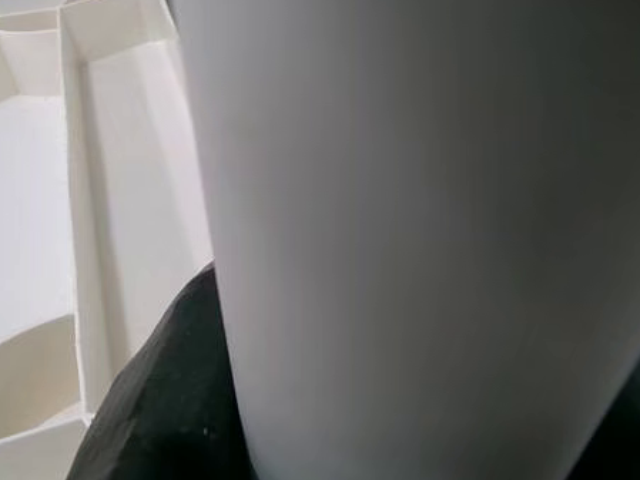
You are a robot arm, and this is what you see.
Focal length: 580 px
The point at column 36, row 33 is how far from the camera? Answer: 22.6 cm
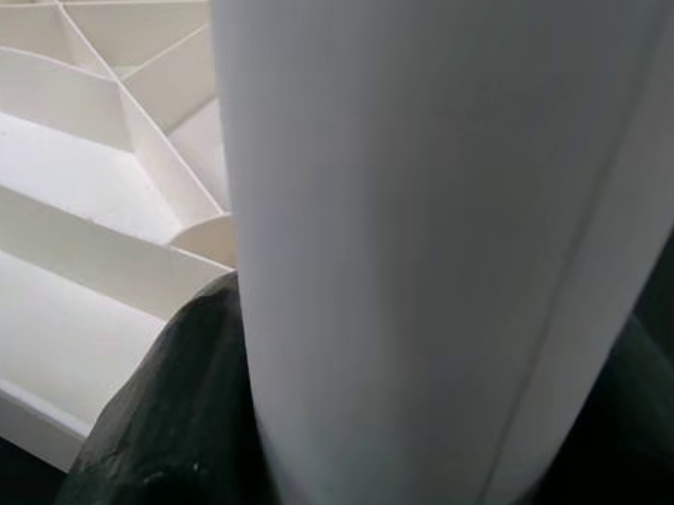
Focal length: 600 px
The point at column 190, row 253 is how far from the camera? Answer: 14.1 cm
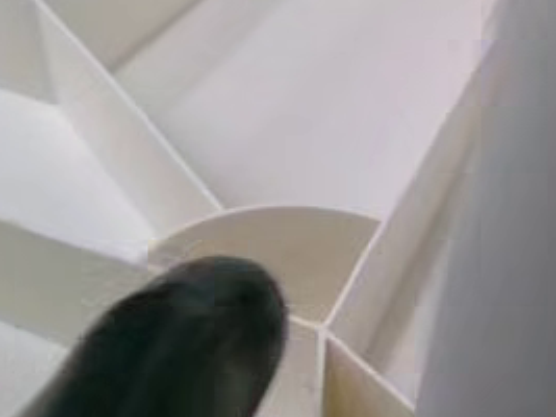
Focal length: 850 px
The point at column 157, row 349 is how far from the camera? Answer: 7.5 cm
